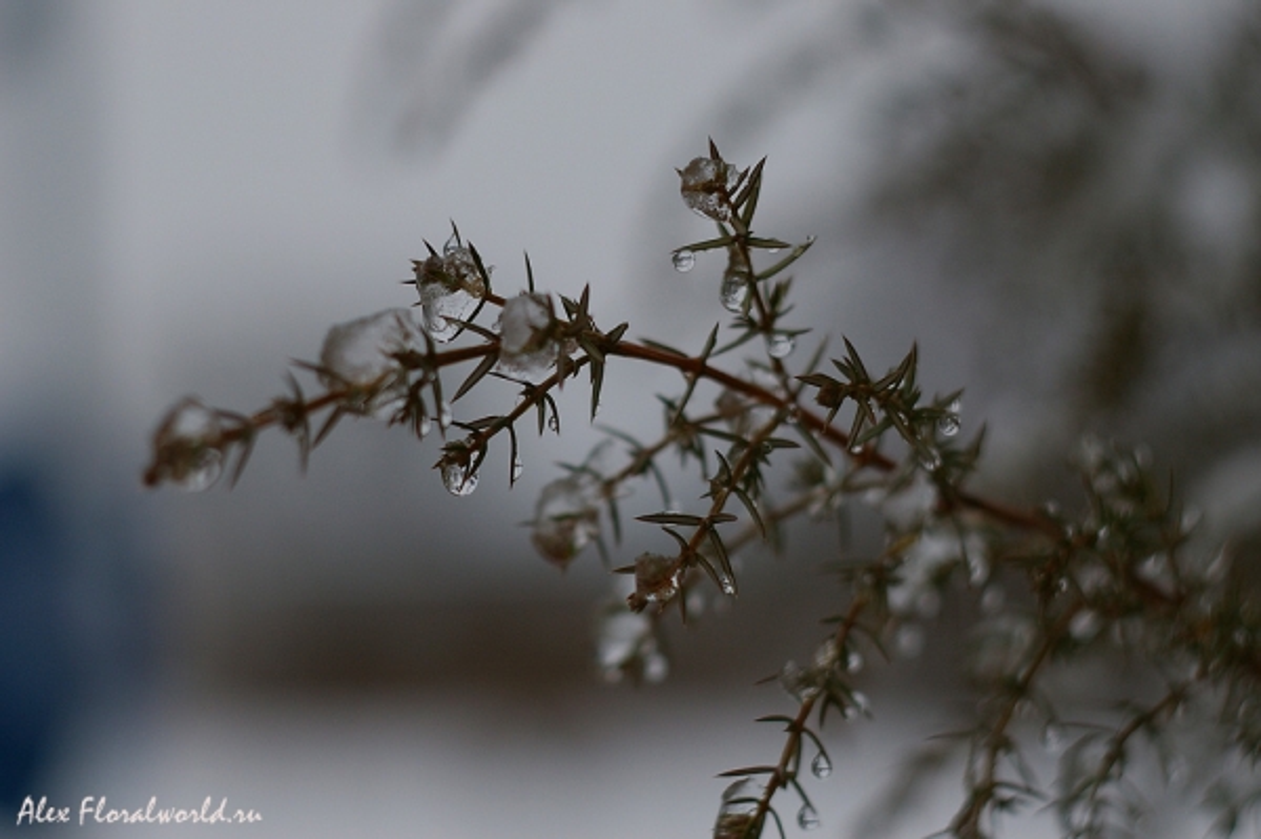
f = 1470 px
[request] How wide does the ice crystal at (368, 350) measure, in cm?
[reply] 1.2
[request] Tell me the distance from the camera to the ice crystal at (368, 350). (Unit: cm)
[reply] 17.0
